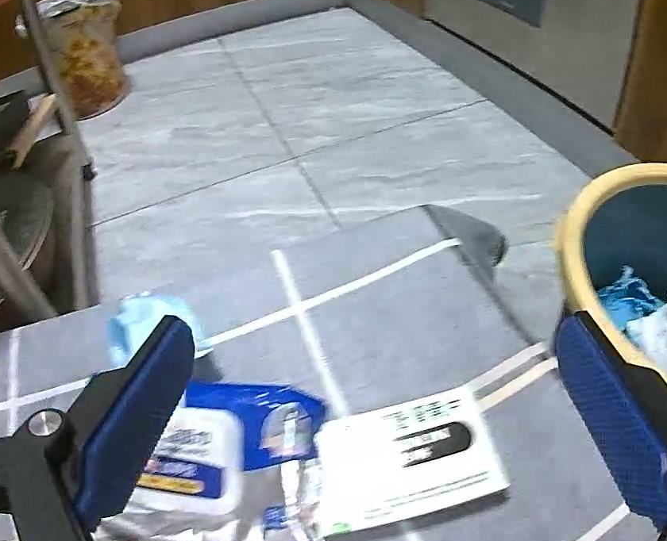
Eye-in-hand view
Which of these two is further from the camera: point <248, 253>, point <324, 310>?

point <248, 253>

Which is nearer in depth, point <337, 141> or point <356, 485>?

point <356, 485>

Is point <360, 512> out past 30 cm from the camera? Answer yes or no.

no

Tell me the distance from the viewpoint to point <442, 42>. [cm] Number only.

104.7

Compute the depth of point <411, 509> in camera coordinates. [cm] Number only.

24.2

